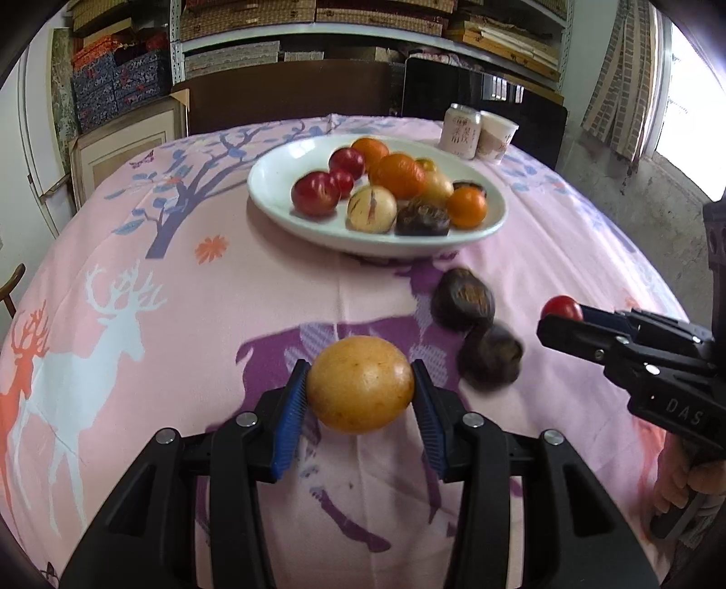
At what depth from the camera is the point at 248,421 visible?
75 millimetres

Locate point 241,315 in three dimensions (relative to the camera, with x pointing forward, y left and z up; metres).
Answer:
(0.169, 0.076, -0.011)

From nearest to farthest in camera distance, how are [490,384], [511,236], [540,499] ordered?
[540,499]
[490,384]
[511,236]

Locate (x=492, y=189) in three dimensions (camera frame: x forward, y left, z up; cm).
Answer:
(26.1, -14.5, 11.8)

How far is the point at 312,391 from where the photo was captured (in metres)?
0.103

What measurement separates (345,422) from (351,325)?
0.081m

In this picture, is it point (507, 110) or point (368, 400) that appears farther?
point (507, 110)

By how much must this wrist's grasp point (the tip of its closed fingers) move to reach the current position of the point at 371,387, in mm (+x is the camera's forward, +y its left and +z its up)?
(-33, -5, 3)

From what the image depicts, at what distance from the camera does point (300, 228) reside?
0.178m

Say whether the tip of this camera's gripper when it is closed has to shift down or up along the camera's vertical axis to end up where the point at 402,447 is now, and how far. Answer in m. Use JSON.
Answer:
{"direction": "down", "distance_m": 0.040}

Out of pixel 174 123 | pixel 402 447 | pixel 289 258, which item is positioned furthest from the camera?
pixel 174 123

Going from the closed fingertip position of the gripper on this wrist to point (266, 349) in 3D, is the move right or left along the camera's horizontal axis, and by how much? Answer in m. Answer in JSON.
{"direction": "left", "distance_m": 0.053}

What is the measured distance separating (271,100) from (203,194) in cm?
89.0

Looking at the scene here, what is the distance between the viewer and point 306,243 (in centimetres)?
21.8

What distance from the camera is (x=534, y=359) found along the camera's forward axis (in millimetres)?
161

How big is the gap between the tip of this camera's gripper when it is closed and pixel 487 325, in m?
0.079

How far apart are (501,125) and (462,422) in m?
0.475

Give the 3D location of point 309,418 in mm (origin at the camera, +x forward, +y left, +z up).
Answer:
(131, 25, -61)

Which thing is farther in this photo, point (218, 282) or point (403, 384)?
point (218, 282)

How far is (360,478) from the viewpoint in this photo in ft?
0.368

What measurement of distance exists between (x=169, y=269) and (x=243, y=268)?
70mm

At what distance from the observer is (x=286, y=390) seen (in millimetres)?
96

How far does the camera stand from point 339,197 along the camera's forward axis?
223 mm

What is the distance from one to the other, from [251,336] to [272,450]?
0.102 meters

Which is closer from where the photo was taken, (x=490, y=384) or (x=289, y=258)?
(x=490, y=384)

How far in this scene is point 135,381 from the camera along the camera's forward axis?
12.6 centimetres

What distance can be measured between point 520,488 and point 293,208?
0.271 metres
